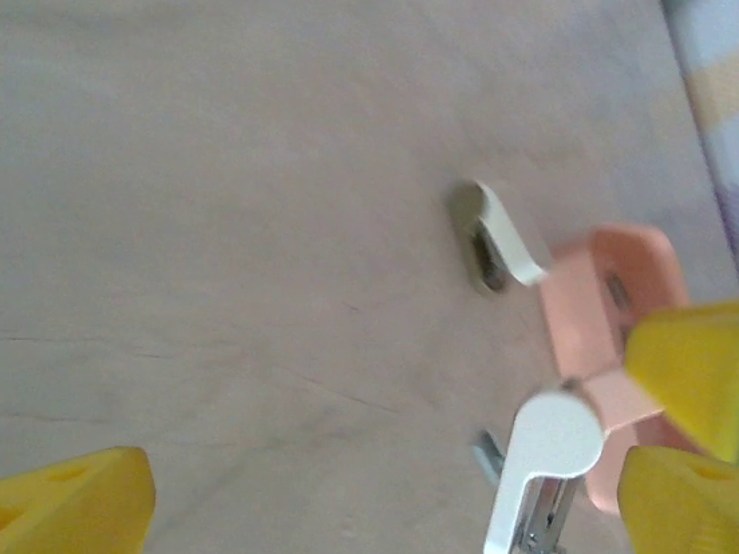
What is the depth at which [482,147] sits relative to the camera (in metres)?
0.35

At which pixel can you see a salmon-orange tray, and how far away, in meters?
(570, 321), 0.320 meters

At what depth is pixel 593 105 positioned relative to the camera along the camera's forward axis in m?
0.47

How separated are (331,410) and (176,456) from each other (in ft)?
0.22

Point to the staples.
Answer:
[486,456]

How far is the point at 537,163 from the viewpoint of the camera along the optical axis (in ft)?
1.26

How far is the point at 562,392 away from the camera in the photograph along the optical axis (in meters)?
0.15

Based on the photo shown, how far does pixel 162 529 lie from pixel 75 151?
0.439 ft

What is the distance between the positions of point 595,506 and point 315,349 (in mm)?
221

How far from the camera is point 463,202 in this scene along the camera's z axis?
0.973 feet

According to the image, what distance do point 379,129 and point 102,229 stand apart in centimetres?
15.6

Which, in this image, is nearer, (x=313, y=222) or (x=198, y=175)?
(x=198, y=175)

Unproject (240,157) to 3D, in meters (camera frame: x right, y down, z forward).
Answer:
(-0.056, -0.052, 0.229)

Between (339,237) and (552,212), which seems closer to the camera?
(339,237)

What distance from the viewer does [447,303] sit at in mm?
287

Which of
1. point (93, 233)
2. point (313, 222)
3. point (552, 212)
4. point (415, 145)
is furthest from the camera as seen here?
point (552, 212)

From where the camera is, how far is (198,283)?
0.20m

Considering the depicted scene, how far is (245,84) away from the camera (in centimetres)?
24.1

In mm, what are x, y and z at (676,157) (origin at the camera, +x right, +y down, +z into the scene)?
(346, -135, 579)
